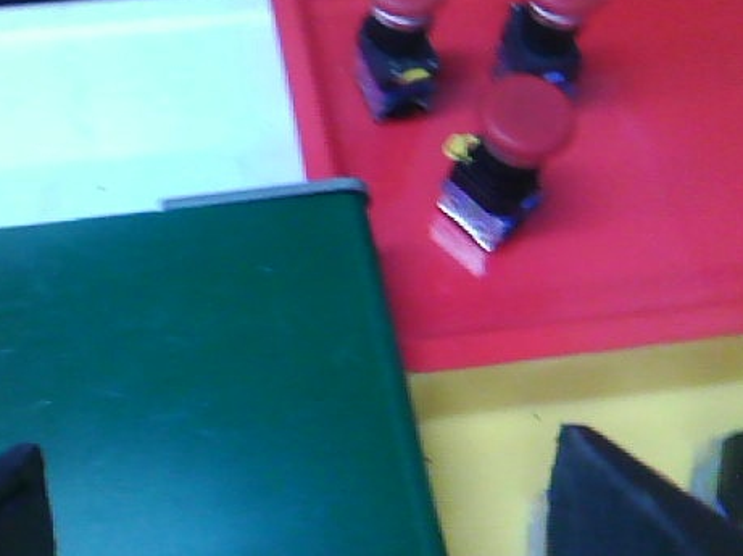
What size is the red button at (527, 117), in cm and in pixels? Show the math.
Real span ≈ 3.8 cm
Endpoints: (527, 74), (527, 166)
Span in pixels = 166 - 74 = 92 px
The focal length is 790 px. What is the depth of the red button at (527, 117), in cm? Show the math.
Depth = focal length * real span / span in pixels = 790 * 3.8 / 92 = 32.6 cm
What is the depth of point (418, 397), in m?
0.327
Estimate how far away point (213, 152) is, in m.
0.396
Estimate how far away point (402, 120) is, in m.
0.402
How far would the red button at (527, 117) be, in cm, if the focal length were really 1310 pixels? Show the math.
Depth = focal length * real span / span in pixels = 1310 * 3.8 / 92 = 54.1 cm
